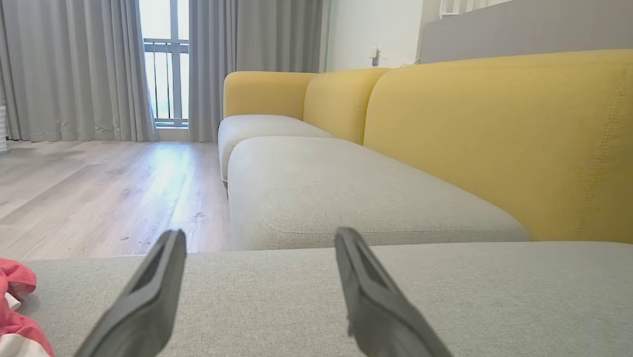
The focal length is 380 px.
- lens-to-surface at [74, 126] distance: 131 inches
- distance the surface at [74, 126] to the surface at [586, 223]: 151 inches
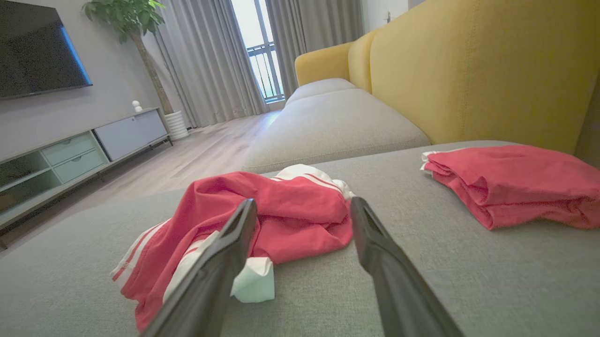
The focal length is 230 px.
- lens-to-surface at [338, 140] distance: 26 inches
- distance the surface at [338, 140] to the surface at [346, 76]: 88 inches
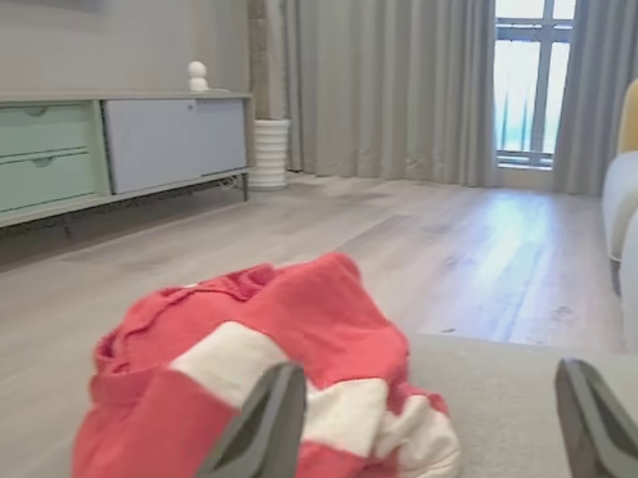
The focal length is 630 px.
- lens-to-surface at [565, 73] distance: 143 inches
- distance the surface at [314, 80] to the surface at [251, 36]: 28 inches
